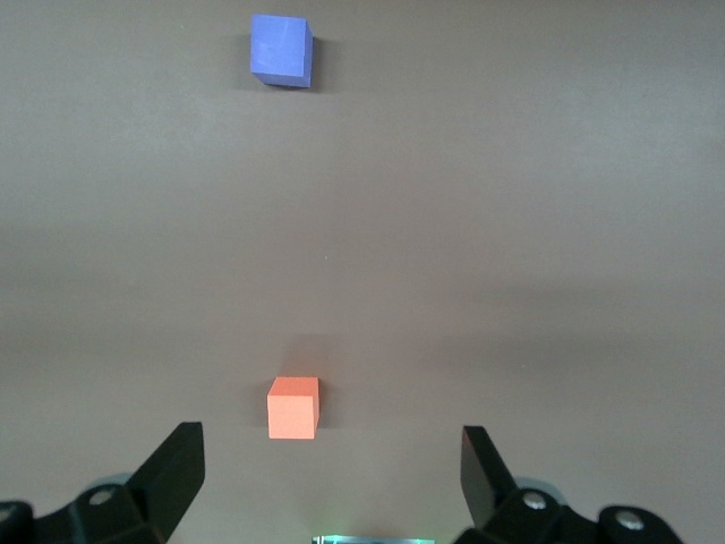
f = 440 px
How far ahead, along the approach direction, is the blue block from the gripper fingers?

35.6 cm

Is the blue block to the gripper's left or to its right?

left

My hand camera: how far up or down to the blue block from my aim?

up 25.7 cm

